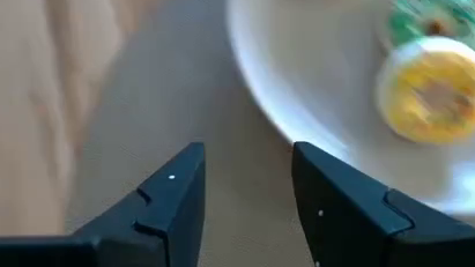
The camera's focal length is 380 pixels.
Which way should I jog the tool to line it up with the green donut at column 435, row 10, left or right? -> right
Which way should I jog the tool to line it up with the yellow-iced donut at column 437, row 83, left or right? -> right
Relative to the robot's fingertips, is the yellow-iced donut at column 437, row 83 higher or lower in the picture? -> higher
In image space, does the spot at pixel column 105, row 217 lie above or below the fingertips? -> below
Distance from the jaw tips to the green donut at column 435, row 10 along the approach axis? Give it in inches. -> 3.7in
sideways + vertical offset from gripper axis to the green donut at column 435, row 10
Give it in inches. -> right: 3.9in; up: 1.1in
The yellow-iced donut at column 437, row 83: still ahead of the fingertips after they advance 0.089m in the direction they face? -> no
